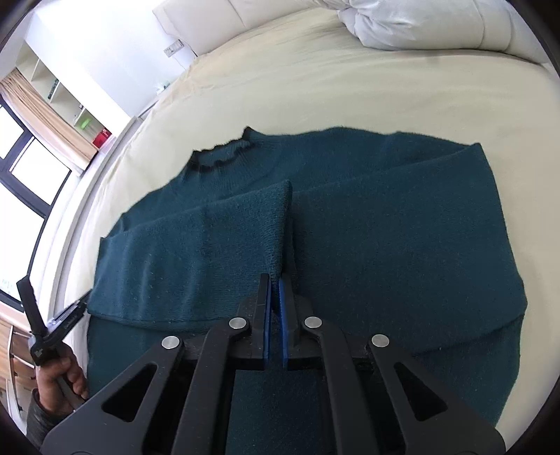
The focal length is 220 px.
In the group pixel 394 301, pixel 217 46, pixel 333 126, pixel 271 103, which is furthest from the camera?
pixel 217 46

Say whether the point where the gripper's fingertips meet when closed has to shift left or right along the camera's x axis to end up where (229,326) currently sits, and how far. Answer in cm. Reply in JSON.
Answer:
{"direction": "left", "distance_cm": 2.0}

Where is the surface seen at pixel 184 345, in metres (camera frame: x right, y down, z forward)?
(-0.036, 0.044, 0.070)

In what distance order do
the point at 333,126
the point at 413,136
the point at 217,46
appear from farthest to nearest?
the point at 217,46, the point at 333,126, the point at 413,136

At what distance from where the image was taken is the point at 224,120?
31.3 centimetres

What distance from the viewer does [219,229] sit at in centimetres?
19.7

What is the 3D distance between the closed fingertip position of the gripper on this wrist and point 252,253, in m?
0.051

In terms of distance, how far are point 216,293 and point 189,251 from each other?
5.7 centimetres

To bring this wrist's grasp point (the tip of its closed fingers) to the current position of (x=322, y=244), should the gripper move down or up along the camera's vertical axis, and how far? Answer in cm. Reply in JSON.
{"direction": "up", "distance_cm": 2.7}

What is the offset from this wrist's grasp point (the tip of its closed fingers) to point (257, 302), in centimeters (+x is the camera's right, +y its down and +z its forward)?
(-1.1, -0.3, -3.0)

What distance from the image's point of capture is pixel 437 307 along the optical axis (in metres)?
0.109

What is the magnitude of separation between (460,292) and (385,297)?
0.056 meters

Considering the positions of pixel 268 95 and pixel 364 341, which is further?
pixel 268 95

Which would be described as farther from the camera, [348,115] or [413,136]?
[348,115]

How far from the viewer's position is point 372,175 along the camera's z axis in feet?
0.552

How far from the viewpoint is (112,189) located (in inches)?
16.88

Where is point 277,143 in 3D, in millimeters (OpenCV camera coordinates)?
(-1, -95, 227)

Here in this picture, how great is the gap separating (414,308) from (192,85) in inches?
31.57

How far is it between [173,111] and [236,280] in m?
0.556

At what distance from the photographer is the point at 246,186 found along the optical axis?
216mm

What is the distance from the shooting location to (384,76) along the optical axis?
0.711 feet

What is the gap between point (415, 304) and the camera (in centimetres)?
11.6

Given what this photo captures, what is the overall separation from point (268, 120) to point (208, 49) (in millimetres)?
1394

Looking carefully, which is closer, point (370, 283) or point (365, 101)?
point (370, 283)

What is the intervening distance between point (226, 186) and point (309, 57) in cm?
34.0

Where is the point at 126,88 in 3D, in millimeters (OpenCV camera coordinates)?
(-1235, -1159, 1182)

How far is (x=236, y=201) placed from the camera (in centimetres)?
19.4
